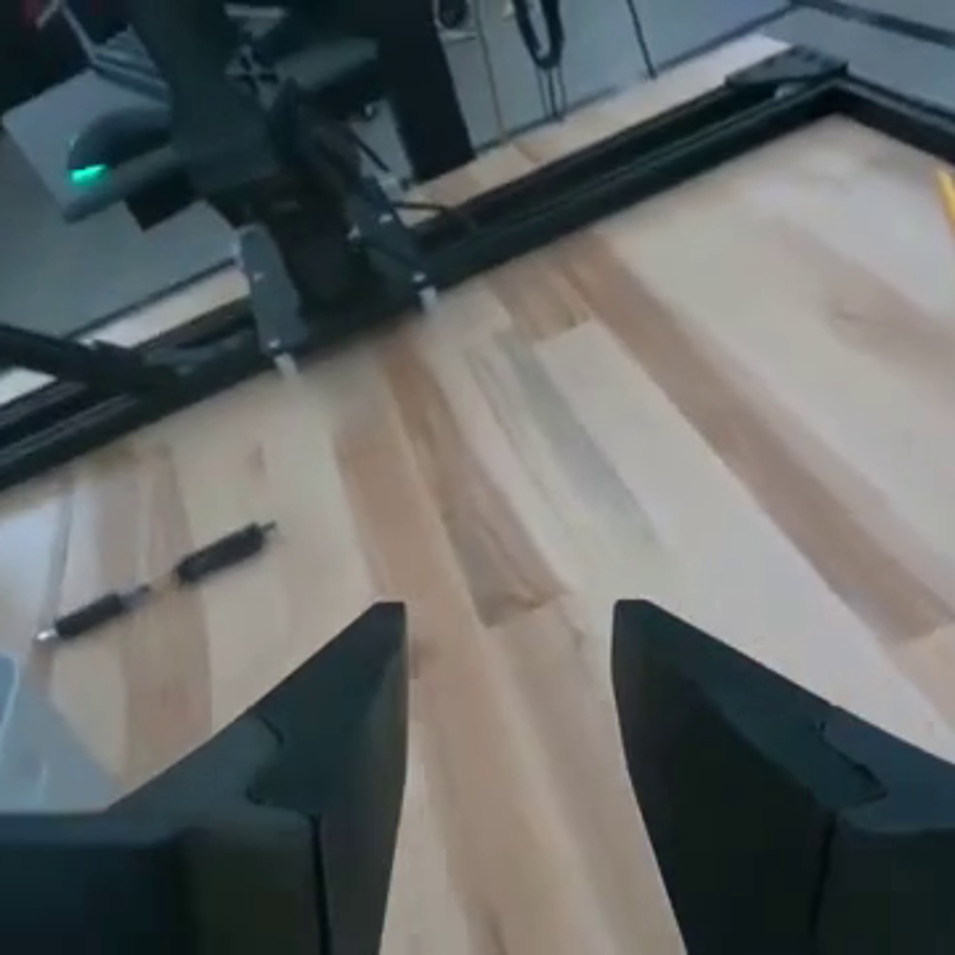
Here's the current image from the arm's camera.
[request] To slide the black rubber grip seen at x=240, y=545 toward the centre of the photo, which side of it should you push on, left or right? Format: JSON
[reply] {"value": "left"}
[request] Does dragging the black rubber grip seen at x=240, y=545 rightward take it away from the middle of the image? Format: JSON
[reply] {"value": "no"}
